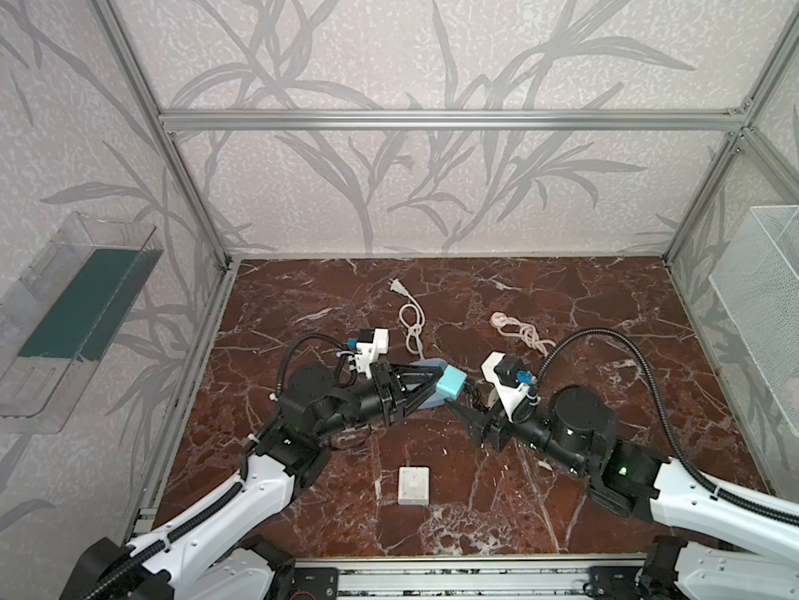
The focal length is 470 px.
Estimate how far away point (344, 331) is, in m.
1.094
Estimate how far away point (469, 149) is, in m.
1.055
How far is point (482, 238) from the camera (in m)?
1.247
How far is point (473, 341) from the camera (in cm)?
107.8
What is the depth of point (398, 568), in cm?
78.8
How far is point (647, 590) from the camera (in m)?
0.665
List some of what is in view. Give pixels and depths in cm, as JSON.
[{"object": "white charger adapter", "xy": [414, 489], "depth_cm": 83.5}, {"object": "aluminium front rail", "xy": [582, 588], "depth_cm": 73.7}]
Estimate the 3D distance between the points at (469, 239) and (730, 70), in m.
0.647
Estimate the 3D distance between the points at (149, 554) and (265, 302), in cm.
75.8
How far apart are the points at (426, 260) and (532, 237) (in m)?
0.288
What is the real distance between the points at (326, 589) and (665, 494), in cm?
53.9
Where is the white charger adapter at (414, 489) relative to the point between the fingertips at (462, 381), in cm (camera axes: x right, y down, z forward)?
-7.7, 21.3, 12.1
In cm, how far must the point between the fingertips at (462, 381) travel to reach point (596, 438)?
22.3
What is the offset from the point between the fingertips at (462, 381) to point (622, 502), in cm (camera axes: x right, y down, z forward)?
17.4, 11.3, -16.2
